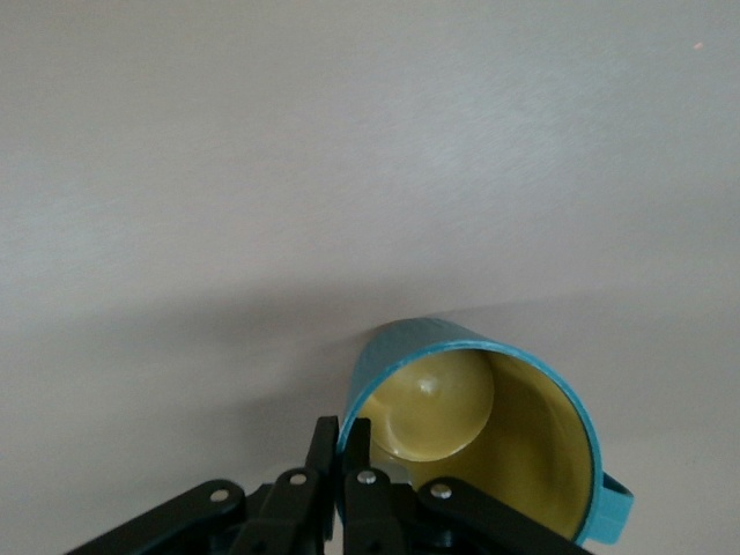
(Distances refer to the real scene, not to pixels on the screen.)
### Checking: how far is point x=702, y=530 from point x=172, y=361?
306 mm

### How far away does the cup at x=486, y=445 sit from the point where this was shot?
203 mm

